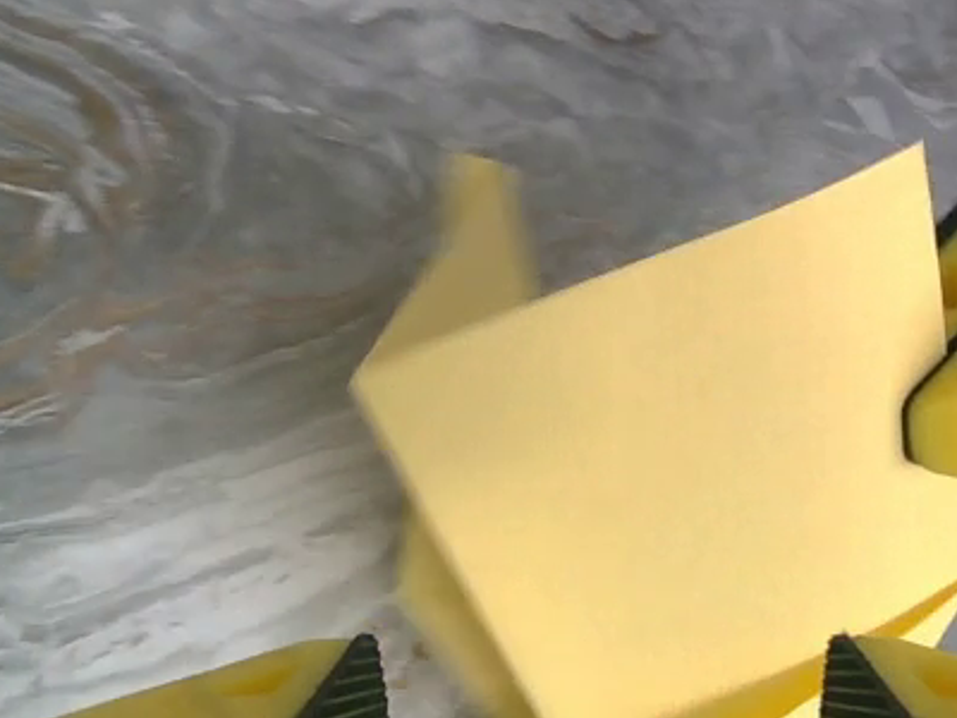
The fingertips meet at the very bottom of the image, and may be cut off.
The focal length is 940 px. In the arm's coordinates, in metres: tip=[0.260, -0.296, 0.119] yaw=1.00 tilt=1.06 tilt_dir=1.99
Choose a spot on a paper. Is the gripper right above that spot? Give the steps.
Paper: at (666, 491)
Spot straight below the gripper: (189, 693)
Offset right in the image: about 0.042 m
Offset up in the image: about 0.031 m
Image right, in the arm's axes = (cos(yaw), sin(yaw)) = (cos(1.00), sin(1.00)) = (0.540, 0.841)
Image up, in the arm's axes = (-sin(yaw), cos(yaw)) = (-0.841, 0.540)
Move = offset right * image right + offset up * image up = 0.042 * (0.540, 0.841) + 0.031 * (-0.841, 0.540) = (-0.003, 0.052) m
New position = tip + move = (0.260, -0.296) + (-0.003, 0.052) = (0.257, -0.244) m
Length of the move = sqrt((-0.003)^2 + 0.052^2) = 0.052 m
Lined up (within 0.02 m)? 0.052 >= 0.02, so no
